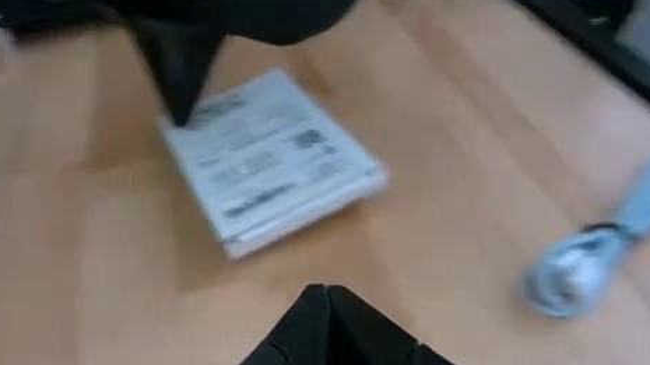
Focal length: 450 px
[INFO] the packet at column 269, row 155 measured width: 0.086 meters
